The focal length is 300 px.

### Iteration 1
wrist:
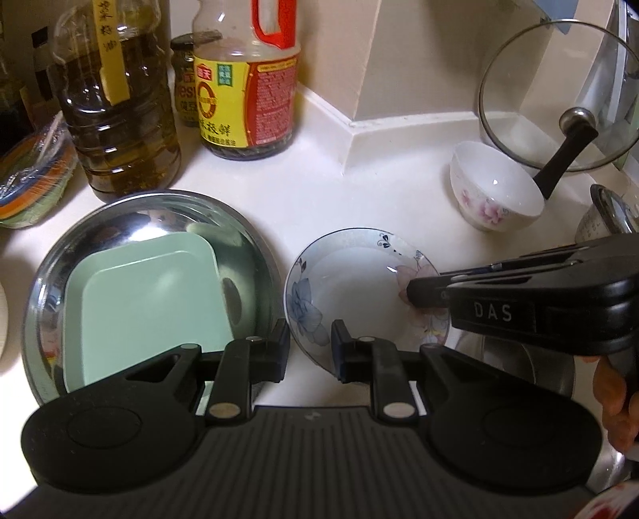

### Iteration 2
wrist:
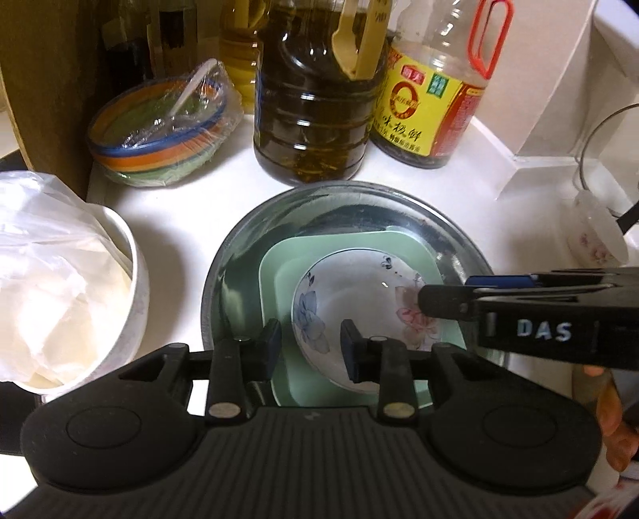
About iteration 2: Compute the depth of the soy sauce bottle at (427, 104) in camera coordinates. 24.8 cm or so.

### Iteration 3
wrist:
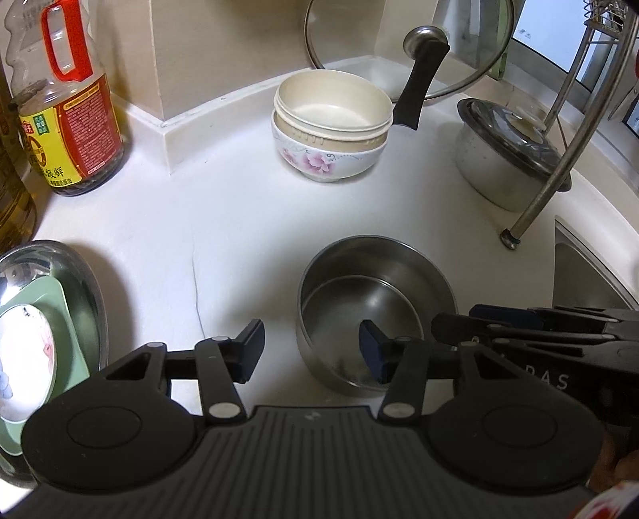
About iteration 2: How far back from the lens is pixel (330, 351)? Pixel (330, 351) sits about 16.7 cm away.

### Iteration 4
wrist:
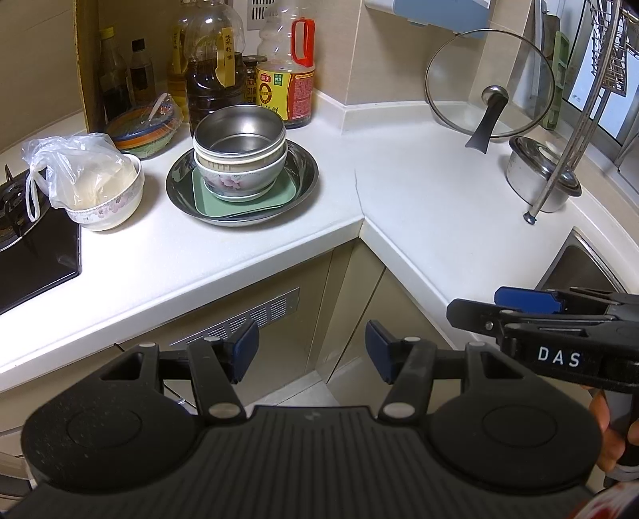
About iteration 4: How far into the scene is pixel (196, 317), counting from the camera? The camera is 37.9 cm from pixel (196, 317).
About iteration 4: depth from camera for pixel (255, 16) Looks like 47.9 cm.
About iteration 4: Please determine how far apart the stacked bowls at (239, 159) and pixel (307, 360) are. Approximately 68.3 cm.
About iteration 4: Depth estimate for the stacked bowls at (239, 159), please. Roughly 31.4 cm.
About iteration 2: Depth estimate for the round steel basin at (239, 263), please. It's about 19.3 cm away.
